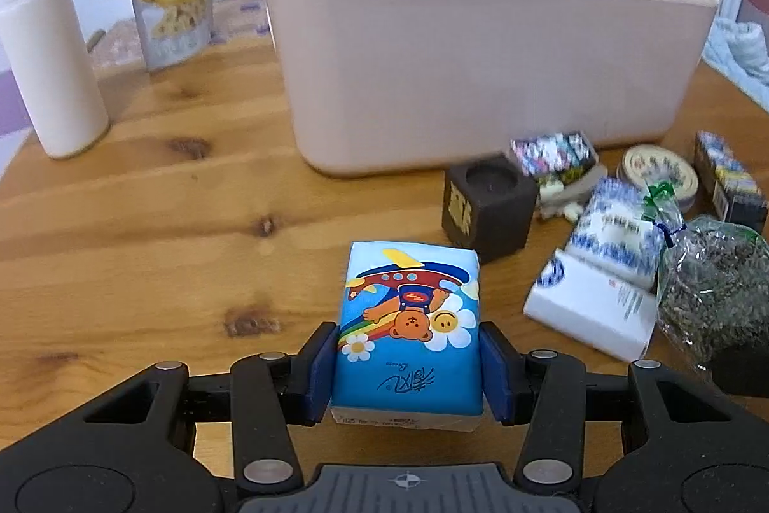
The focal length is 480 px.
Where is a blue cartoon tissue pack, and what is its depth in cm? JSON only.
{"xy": [408, 365], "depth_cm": 12.7}
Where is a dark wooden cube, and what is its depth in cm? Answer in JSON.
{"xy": [489, 198], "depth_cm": 21.4}
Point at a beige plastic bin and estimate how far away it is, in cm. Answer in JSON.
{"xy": [425, 46], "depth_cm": 22.9}
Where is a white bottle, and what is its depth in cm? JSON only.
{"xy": [47, 95], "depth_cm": 25.9}
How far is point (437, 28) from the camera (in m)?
0.223
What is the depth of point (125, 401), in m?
0.078
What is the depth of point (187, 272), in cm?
22.6
